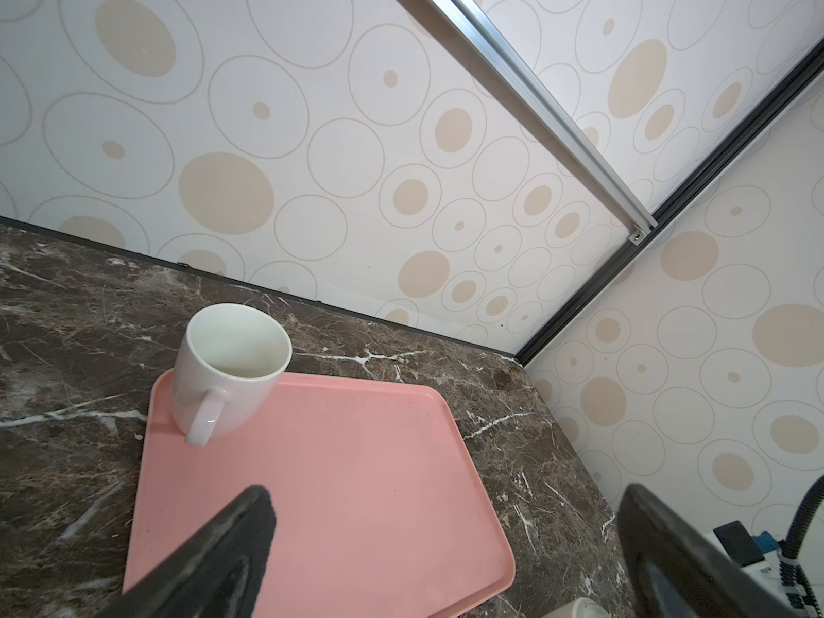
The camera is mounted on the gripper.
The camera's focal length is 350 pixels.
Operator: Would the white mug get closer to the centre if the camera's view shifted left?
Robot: Yes.
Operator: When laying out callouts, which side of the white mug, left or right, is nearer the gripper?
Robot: Right.
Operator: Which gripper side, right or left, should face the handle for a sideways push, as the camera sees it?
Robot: Left.
